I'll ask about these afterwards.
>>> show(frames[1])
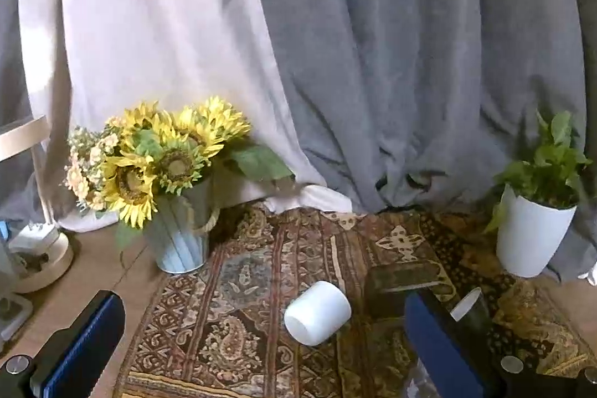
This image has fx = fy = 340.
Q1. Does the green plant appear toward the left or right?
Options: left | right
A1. right

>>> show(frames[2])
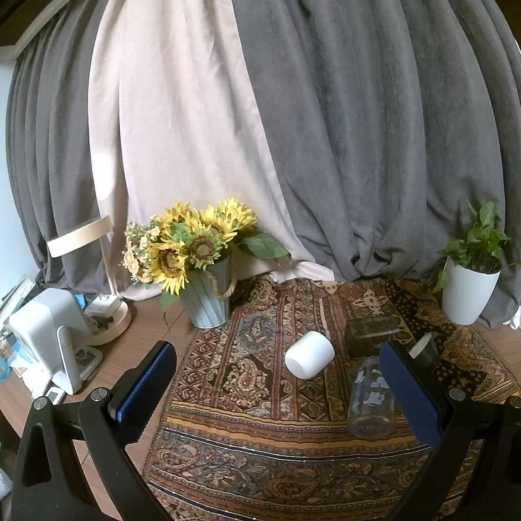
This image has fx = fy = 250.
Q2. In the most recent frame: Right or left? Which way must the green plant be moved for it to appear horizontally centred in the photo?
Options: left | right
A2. left

